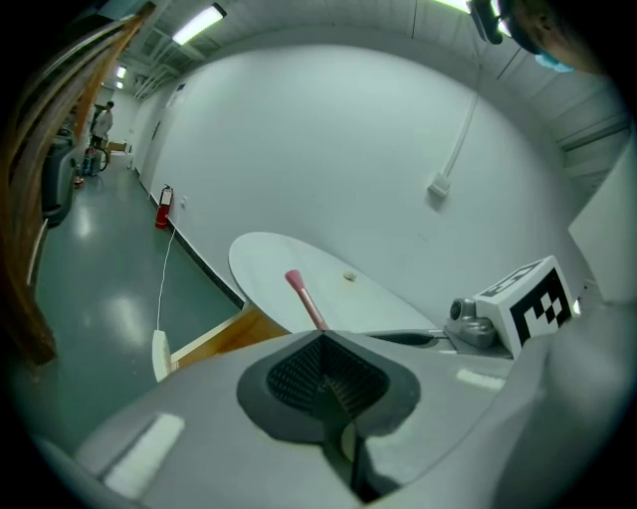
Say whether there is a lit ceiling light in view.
Yes, there is a lit ceiling light in view.
Which has the larger distance to the camera, the white wall near <328, 149> or the spot near <215, 338>?
the white wall
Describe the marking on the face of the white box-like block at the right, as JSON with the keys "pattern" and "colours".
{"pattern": "blocky square marker, like a fiducial tag", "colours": ["black", "white"]}
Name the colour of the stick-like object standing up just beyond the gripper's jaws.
The stick-like object is pink.
Along the viewing direction, how far away is the spot at <430, 156>?
roughly 0.555 meters
hey which is further back, the spot at <386, 132> or the spot at <189, 320>
the spot at <189, 320>
